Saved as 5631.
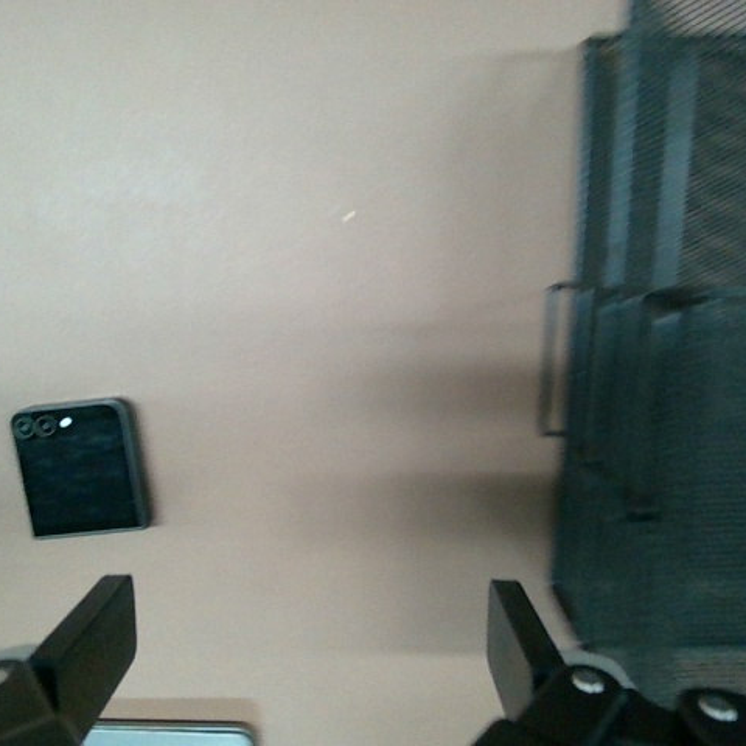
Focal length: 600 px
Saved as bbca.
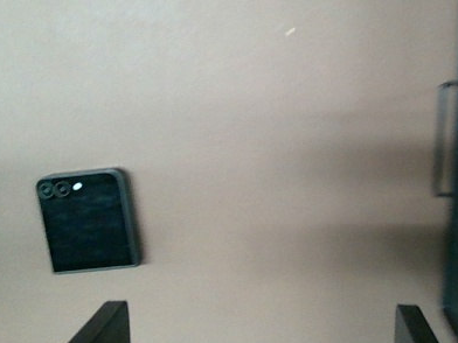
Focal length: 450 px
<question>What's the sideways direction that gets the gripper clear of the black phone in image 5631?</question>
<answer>Right</answer>
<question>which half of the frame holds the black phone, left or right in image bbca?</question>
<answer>Left</answer>
